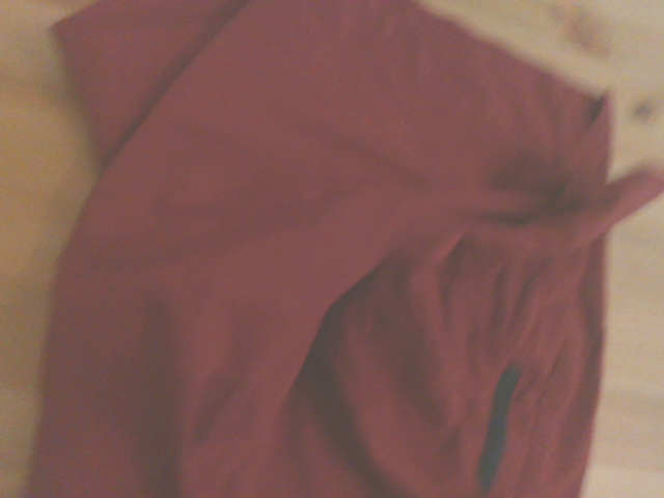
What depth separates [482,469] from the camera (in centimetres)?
24.8

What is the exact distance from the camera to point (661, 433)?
27.8 centimetres

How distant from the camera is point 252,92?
0.26m

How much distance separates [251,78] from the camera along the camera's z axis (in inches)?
10.27

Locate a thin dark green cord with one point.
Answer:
(501,421)

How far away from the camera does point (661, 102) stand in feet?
1.07

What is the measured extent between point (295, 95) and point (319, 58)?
2.5 cm

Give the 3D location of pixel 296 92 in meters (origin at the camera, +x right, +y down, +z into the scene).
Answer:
(-0.015, -0.066, 0.264)

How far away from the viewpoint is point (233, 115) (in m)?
0.25

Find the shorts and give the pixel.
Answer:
(310,271)

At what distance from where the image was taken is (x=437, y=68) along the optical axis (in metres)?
0.29

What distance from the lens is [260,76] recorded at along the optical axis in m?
0.26

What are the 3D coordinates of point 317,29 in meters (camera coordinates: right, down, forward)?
(-0.006, -0.097, 0.280)
